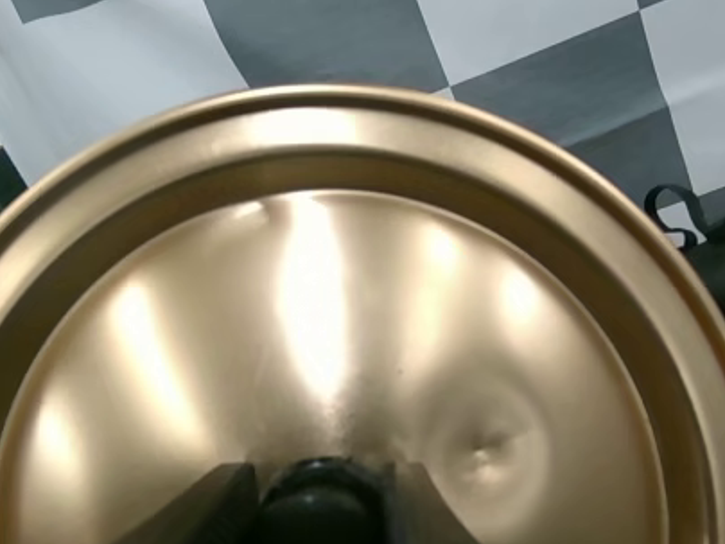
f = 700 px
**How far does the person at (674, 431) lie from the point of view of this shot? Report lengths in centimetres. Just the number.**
person not visible

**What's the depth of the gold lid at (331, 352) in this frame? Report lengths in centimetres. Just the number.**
14.6

